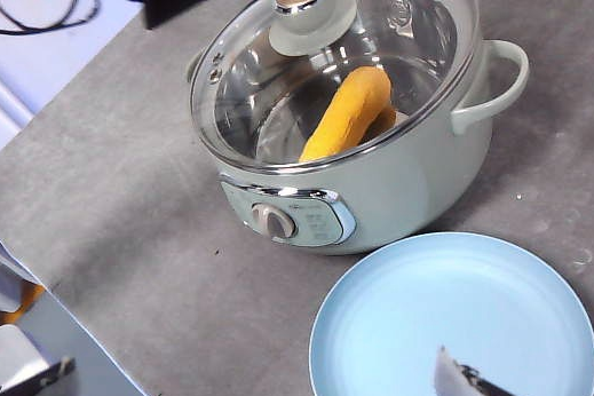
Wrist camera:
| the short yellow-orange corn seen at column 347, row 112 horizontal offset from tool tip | 8 cm right. |
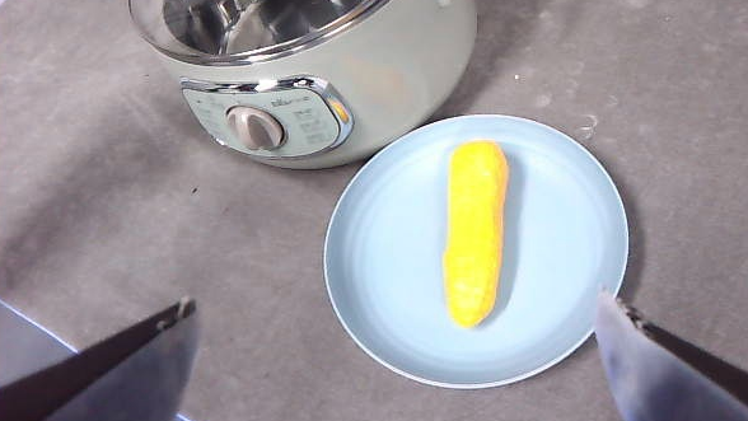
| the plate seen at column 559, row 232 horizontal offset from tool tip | 11 cm right. |
